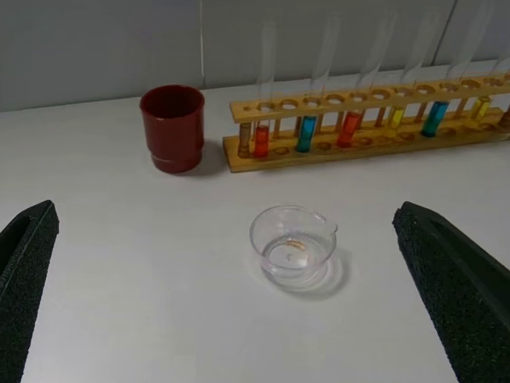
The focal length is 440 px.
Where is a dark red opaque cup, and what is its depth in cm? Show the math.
Position in the image: (173, 102)
Edge pixels: (168, 85), (184, 170)
Span in the image = sqrt((184 - 168)**2 + (170 - 85)**2) = 86 px
Actual span ~ 11.3 cm
Distance from the camera = focal length * actual span / span in the image = 440 * 11.3 / 86 = 57.8 cm
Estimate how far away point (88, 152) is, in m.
0.63
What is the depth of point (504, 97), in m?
0.65
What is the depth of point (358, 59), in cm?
73.7
